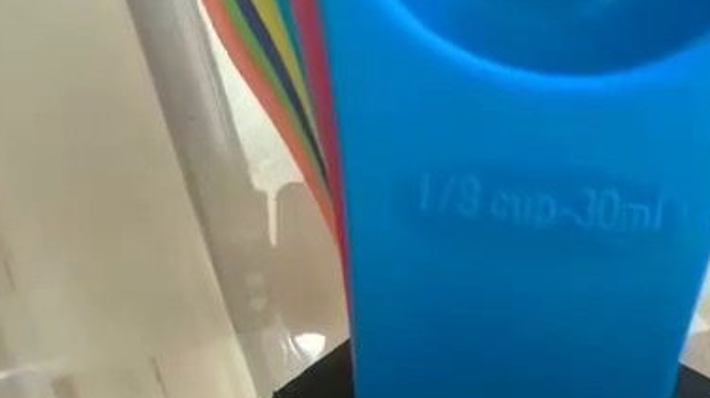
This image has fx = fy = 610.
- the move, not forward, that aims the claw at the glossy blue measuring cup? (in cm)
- Move 0.1 cm to the right and 5.4 cm up to align with the glossy blue measuring cup.
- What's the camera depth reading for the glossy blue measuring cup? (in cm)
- Roughly 5.7 cm from the viewpoint.
